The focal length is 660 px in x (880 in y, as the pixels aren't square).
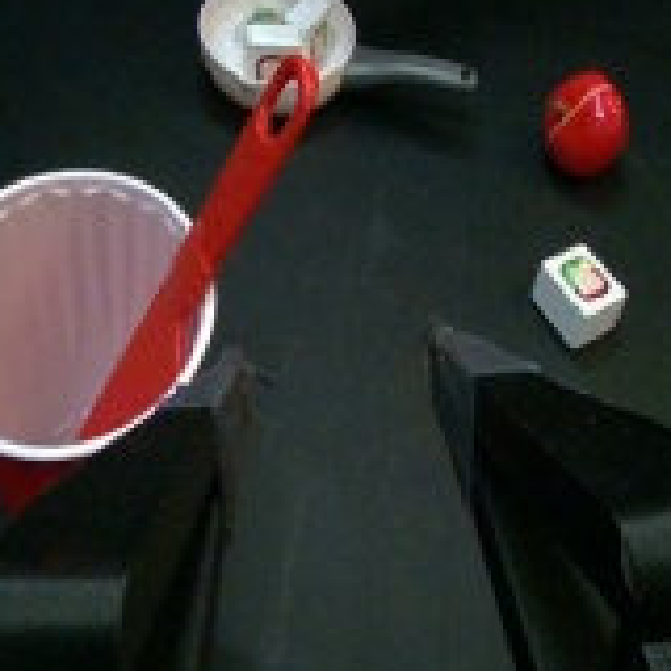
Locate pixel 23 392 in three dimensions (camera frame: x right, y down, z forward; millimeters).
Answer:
(-125, 17, 264)

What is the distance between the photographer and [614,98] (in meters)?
0.438

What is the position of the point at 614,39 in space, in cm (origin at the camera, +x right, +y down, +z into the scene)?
(24.9, -19.9, 57.4)

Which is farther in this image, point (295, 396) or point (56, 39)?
point (56, 39)

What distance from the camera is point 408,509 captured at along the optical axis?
335mm

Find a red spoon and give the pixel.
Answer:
(245, 144)

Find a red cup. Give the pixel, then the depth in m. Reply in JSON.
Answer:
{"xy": [65, 354], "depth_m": 0.274}

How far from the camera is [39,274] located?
0.254m

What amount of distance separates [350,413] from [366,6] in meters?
0.329

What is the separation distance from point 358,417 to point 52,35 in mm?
346

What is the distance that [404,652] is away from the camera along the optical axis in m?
0.300

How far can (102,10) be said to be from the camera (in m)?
0.524

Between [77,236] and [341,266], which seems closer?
[77,236]

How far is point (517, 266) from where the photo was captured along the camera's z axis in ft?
1.392

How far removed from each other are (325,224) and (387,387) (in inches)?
4.06

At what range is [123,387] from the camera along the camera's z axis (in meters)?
0.227

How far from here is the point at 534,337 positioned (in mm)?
396

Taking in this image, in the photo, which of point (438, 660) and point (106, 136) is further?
point (106, 136)

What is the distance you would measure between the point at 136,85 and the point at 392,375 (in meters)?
0.263
